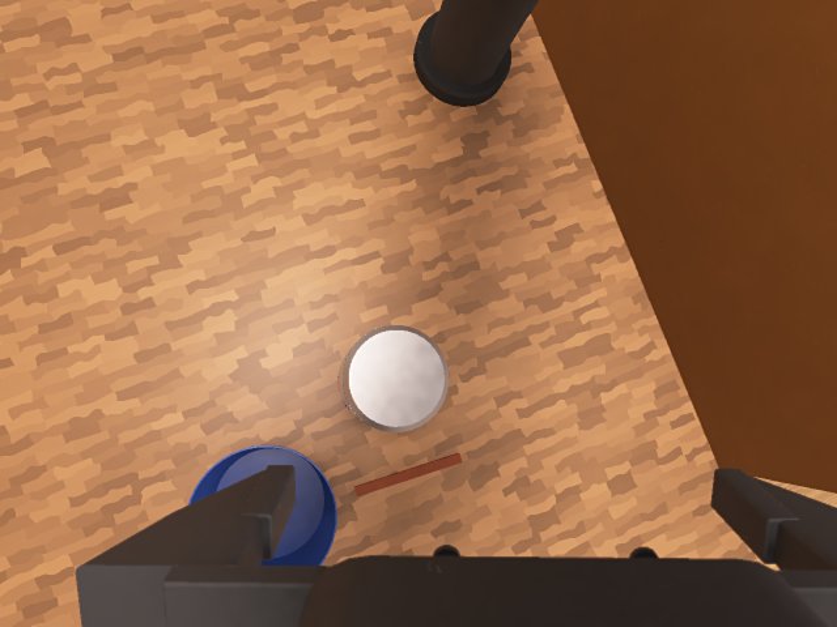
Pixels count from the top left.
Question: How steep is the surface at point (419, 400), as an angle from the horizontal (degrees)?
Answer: 0

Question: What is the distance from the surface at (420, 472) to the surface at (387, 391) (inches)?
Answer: 5.2

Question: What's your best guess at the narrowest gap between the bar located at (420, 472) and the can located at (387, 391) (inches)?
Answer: 1.7

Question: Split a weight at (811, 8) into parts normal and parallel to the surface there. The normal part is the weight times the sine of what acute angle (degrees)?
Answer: 0

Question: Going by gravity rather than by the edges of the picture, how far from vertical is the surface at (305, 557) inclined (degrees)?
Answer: 7

